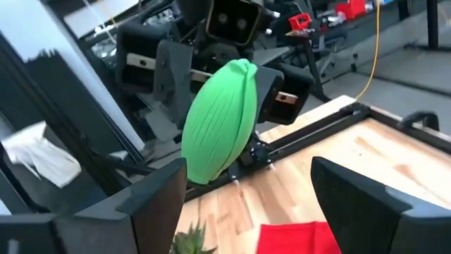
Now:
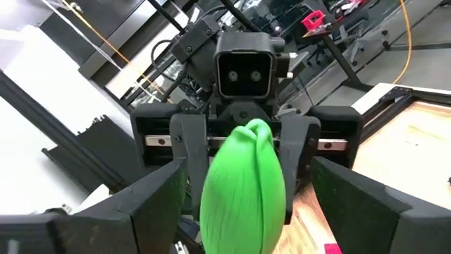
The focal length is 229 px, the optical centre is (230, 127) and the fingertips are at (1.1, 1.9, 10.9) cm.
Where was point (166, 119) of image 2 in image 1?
[153, 43]
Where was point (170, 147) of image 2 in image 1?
[152, 70]
